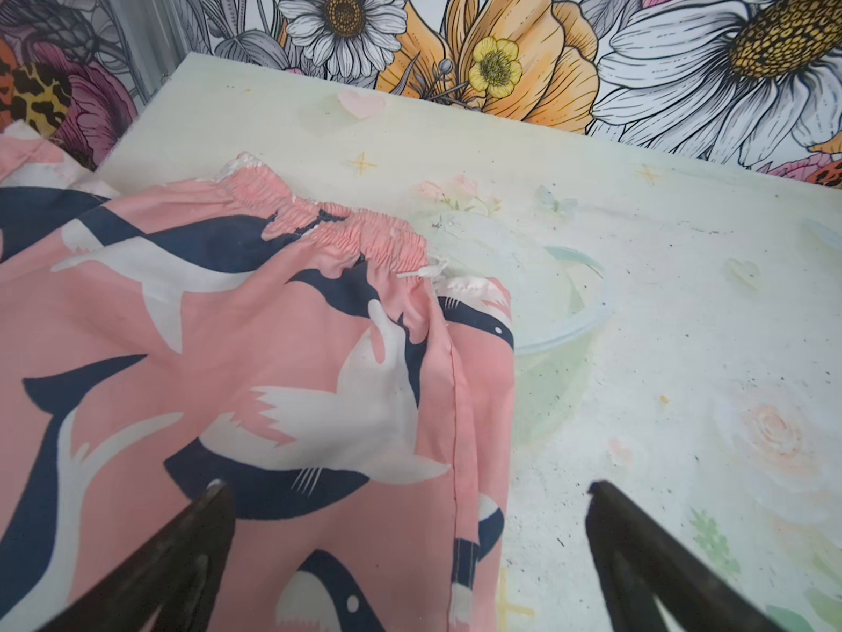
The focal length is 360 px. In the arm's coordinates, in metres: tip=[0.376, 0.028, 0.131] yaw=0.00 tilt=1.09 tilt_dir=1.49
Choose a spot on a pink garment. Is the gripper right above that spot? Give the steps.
Pink garment: at (219, 331)
Where the gripper would land: (391, 529)
Gap right in the image ≈ -0.074 m
Gap up in the image ≈ 0.066 m
Image right, in the arm's axes = (cos(yaw), sin(yaw)) = (cos(0.00), sin(0.00)) = (1.000, 0.000)
Image up, in the arm's axes = (-sin(yaw), cos(yaw)) = (0.000, 1.000)
Move = gap right · image right + gap up · image up = -0.074 · (1.000, 0.000) + 0.066 · (0.000, 1.000) = (-0.074, 0.066) m
Goal = tip + move = (0.376, 0.028) + (-0.074, 0.066) = (0.302, 0.094) m
Distance to move = √((-0.074)² + 0.066²) = 0.099 m
Lined up (within 0.02 m)? 0.099 ≥ 0.02, so no
